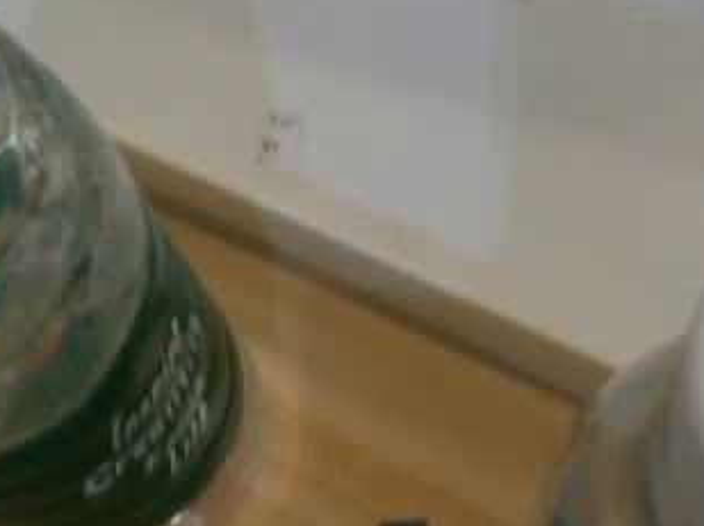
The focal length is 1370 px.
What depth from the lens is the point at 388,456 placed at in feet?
0.989

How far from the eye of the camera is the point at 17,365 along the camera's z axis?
200mm

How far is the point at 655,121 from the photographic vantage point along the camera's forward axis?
32.2 cm

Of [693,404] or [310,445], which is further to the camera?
[310,445]

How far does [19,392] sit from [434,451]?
11.9cm

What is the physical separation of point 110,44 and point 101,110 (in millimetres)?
18

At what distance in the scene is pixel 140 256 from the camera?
0.225 meters

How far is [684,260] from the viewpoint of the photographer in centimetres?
30.9

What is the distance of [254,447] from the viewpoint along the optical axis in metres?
0.304

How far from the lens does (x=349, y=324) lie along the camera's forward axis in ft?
1.029

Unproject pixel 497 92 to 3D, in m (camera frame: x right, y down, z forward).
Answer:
(0.035, -0.041, 0.330)

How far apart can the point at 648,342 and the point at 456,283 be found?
45 millimetres

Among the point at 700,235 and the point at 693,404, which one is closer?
the point at 693,404

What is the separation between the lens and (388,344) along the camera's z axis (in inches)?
12.23

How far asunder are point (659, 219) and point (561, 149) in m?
0.029

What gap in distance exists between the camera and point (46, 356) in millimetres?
204

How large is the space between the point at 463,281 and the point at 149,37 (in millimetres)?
101

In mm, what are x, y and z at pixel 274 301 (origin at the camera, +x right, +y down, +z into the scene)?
(-18, 9, 318)

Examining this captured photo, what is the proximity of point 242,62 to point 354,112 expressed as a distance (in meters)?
0.031

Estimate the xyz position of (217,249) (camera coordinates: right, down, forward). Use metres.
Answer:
(-0.031, -0.003, 0.324)

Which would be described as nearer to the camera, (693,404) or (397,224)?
(693,404)
